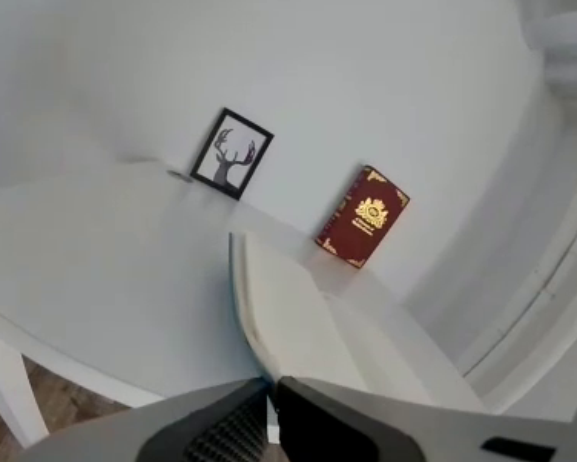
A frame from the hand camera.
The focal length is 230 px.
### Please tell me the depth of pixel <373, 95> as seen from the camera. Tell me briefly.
Approximately 61.8 centimetres.

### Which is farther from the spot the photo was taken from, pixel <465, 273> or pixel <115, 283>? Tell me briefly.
Pixel <465, 273> is further.

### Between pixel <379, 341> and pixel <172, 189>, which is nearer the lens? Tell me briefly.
Should be pixel <379, 341>.

